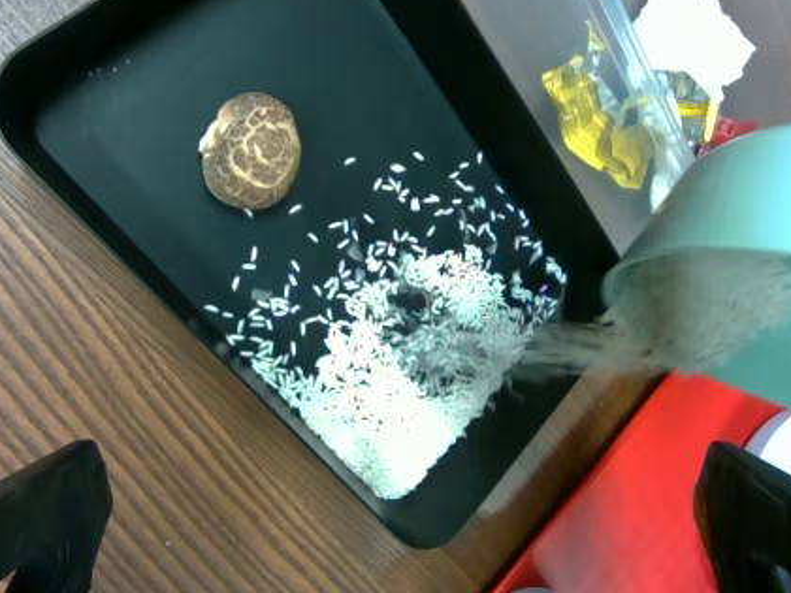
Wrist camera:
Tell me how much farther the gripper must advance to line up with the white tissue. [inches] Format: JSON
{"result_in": 12}
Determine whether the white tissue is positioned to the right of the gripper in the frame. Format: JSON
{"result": true}
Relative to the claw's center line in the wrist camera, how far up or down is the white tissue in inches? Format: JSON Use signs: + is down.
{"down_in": -1}
